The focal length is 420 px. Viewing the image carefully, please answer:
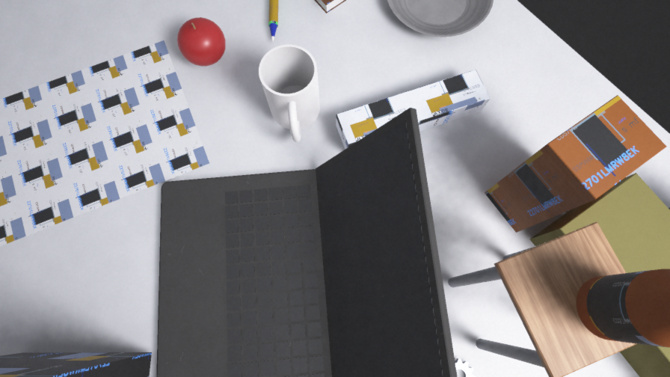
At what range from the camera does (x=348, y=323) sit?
46.7 cm

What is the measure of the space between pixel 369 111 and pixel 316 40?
0.516 feet

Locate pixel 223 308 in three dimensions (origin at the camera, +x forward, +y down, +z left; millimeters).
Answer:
(508, 145, 135)

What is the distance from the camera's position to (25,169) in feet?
1.870

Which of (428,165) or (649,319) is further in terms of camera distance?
(428,165)

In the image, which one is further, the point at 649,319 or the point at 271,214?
the point at 271,214

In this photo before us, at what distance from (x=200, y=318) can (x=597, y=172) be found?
45.2 cm

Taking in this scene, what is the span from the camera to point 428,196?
38.3 centimetres

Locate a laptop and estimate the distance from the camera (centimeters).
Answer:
(306, 269), 52.0 centimeters

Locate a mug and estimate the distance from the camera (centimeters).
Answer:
(291, 78), 57.9 centimeters

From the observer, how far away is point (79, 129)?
1.921 ft

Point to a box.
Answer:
(427,102)

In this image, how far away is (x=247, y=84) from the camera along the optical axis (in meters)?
0.604

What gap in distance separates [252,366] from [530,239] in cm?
37.7

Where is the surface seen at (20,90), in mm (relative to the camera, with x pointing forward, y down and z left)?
(603, -140, 450)

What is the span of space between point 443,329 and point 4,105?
653 mm

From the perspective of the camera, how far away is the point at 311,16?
634 mm

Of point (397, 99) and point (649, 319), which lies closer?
point (649, 319)

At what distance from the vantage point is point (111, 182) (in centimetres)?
56.5

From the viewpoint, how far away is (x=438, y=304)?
357mm
